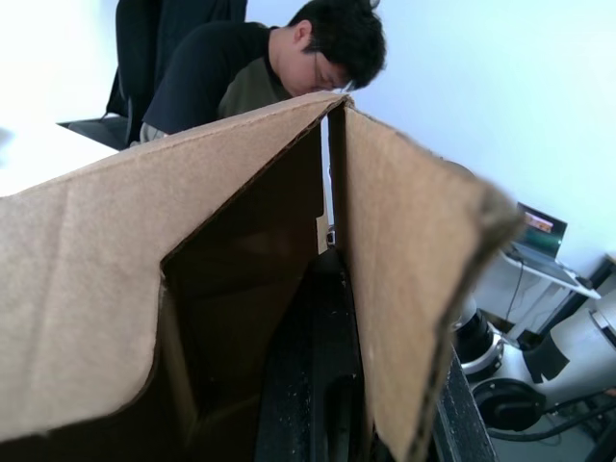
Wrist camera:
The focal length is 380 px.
Q1. Depth to pixel column 7, row 369, please. Measure in centimetres.
A1. 7.1 cm.

Q2. Depth to pixel column 264, row 50, please. Measure in centimetres.
A2. 91.1 cm.

Q3. Depth to pixel column 545, row 367, please. Measure in centimetres.
A3. 35.1 cm.

Q4. Depth to pixel column 225, row 30, please. Measure in centimetres.
A4. 89.2 cm.

Q5. Depth to pixel column 311, row 67, please. Measure in centimetres.
A5. 88.6 cm.

Q6. Depth to pixel column 570, row 364, please. Measure in centimetres.
A6. 33.6 cm.

